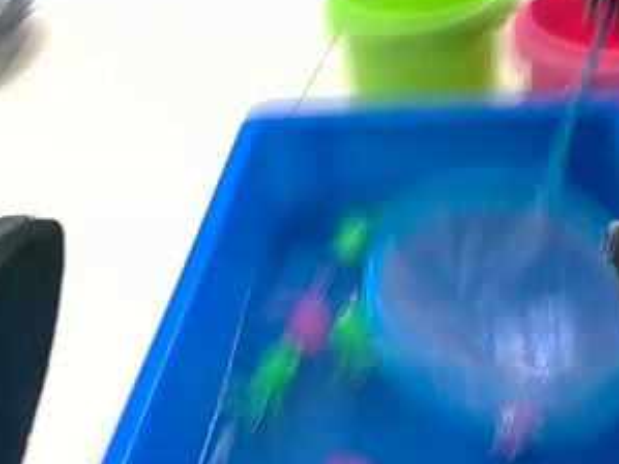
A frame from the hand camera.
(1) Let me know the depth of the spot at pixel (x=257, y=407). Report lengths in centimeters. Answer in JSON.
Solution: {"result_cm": 34.2}
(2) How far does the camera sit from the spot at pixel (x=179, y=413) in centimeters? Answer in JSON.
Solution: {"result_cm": 30.8}
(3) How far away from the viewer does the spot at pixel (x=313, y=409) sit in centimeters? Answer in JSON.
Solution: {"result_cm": 33.8}
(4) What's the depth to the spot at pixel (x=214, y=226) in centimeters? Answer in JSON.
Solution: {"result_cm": 35.0}
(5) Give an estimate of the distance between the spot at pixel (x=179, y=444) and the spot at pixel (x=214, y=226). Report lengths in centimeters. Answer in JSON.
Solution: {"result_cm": 9.2}
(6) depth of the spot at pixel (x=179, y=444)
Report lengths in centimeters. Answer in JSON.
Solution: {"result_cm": 30.7}
